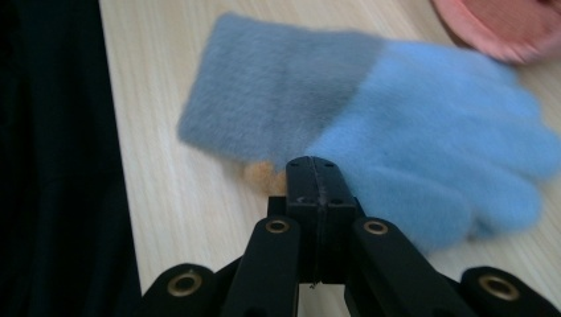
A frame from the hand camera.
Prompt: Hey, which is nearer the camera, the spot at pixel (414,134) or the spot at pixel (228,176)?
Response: spot at pixel (414,134)

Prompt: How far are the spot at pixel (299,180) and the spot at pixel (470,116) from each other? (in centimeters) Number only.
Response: 6.3

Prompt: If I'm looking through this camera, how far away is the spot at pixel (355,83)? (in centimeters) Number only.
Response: 11.4

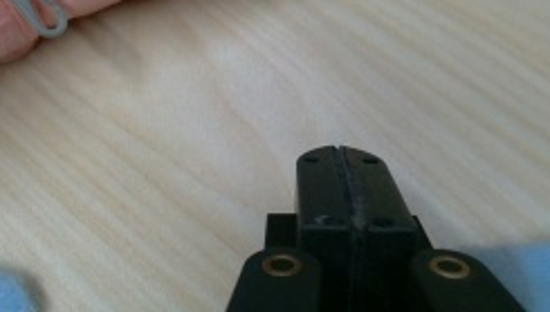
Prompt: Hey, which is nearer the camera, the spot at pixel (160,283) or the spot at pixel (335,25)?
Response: spot at pixel (160,283)

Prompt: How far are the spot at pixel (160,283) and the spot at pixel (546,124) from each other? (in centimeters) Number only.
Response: 11.5

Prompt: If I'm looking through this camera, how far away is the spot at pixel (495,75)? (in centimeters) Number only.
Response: 14.3

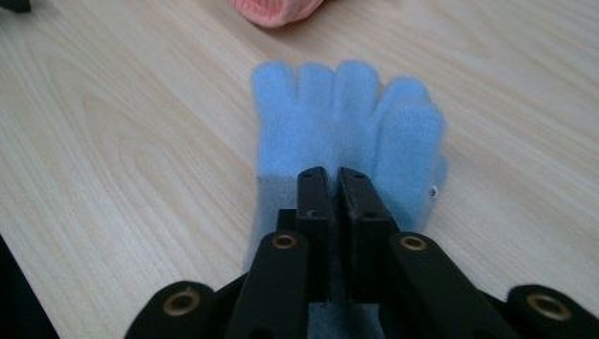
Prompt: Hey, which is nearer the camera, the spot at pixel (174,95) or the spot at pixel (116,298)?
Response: spot at pixel (116,298)

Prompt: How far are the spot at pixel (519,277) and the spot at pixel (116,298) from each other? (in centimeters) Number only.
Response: 16.8

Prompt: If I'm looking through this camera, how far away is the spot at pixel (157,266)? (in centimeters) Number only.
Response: 13.5

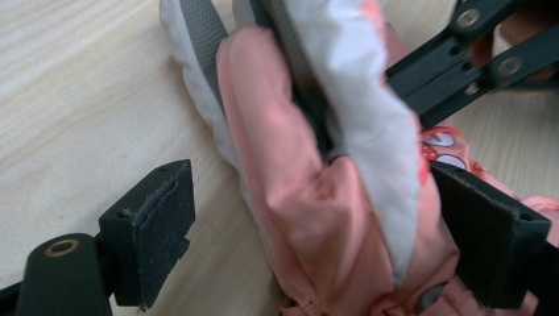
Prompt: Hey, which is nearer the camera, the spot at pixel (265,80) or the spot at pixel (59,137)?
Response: spot at pixel (265,80)

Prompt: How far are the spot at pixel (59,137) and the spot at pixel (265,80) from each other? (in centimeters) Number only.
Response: 9.2

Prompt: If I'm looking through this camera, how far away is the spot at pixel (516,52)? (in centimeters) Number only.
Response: 8.7

